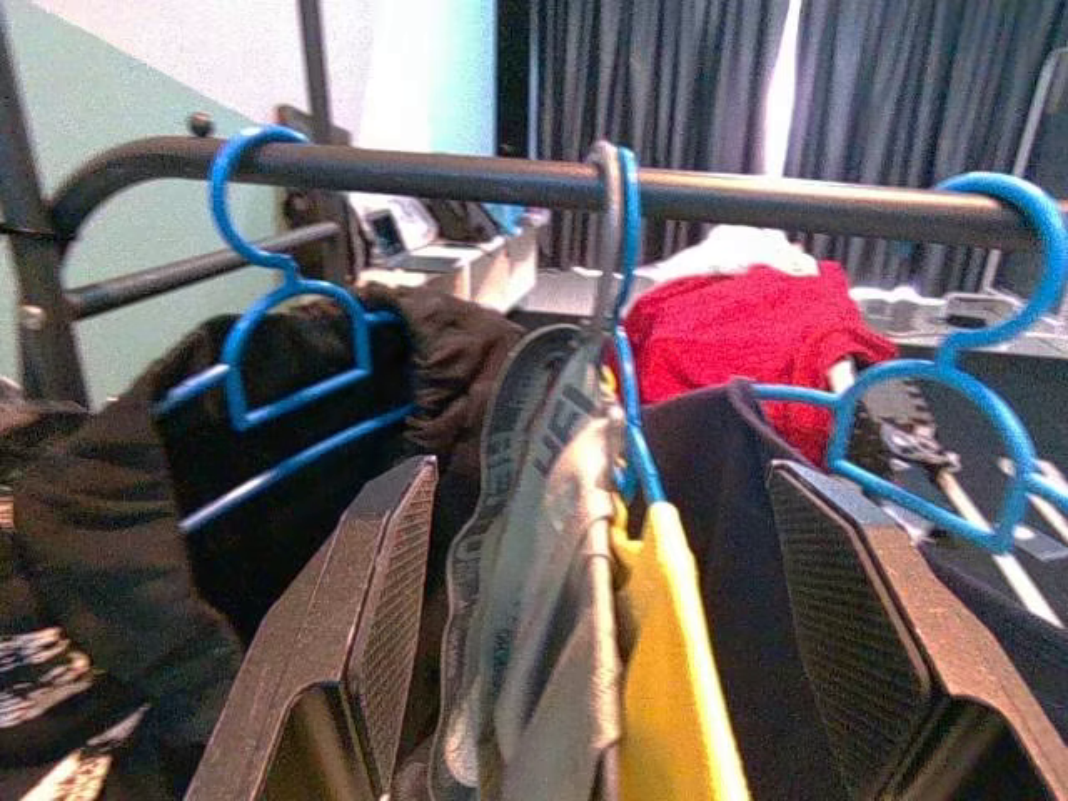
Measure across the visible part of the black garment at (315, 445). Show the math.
Actual span: about 22.4 cm
Endpoints: (71, 636), (487, 312)
Span in the image = sqrt((487 - 71)^2 + (636 - 312)^2) = 527 px
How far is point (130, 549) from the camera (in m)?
0.251
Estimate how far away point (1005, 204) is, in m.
0.236
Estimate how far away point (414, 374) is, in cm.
33.7
